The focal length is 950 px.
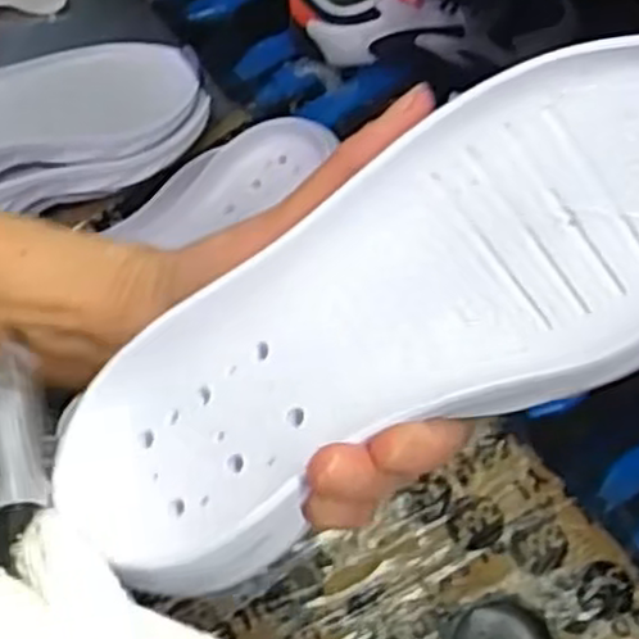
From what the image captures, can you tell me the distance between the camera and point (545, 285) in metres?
0.263

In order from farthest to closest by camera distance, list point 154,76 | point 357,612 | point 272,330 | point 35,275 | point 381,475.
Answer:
point 154,76 > point 357,612 > point 35,275 > point 272,330 > point 381,475

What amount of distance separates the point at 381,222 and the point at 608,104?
7.2 cm

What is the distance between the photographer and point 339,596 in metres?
0.546

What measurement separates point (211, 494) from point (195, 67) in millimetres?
424

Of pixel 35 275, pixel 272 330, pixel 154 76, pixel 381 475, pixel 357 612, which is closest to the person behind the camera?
pixel 381 475

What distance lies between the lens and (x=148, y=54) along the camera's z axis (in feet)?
2.126

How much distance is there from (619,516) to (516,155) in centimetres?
38.4

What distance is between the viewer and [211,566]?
0.862 feet

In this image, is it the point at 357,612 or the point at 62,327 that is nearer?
the point at 62,327

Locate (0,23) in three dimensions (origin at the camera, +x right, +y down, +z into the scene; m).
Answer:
(-0.246, -0.229, 0.739)

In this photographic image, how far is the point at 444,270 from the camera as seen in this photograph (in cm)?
27.7

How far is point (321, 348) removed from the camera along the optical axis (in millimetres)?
283

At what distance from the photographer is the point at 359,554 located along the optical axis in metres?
0.555

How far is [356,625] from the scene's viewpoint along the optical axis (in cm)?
53.8

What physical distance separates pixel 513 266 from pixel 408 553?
32.5 centimetres

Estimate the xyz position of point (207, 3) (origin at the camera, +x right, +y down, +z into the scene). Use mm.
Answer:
(-91, -256, 771)

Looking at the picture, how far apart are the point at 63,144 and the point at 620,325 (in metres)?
0.454

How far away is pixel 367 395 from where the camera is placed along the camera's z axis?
10.73 inches

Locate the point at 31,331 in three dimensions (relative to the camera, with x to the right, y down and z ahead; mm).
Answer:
(-97, 4, 321)

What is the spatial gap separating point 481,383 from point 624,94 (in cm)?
8.8

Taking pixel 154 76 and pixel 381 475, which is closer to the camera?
pixel 381 475

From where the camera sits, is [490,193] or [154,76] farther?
[154,76]
